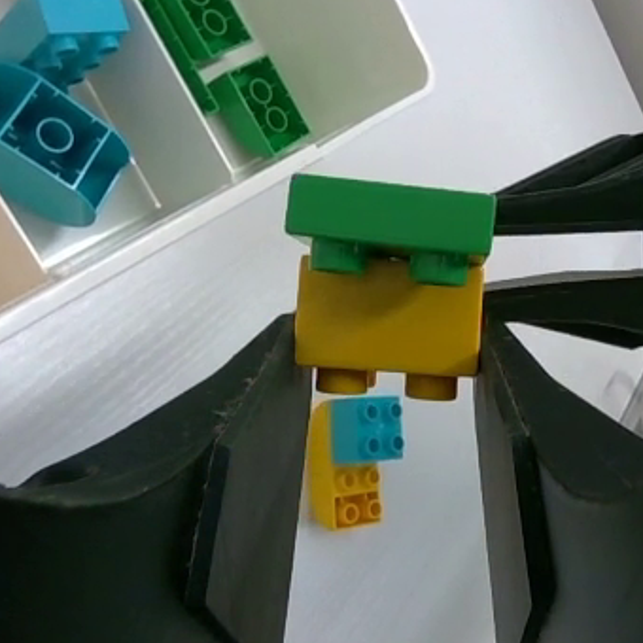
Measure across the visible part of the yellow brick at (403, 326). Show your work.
Physical size ≈ 3.2 cm
Endpoints: (295, 322), (480, 330)
Apparent size = √((480 − 295)² + (330 − 322)²) = 185 px
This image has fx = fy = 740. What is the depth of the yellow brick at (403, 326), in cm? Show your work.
Depth = focal length × physical size ÷ apparent size = 740 × 3.2 ÷ 185 = 12.8 cm
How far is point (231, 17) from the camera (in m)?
0.376
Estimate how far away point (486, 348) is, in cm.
12.5
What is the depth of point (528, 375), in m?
0.108
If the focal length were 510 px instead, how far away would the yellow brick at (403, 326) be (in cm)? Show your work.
Depth = focal length × physical size ÷ apparent size = 510 × 3.2 ÷ 185 = 8.8 cm
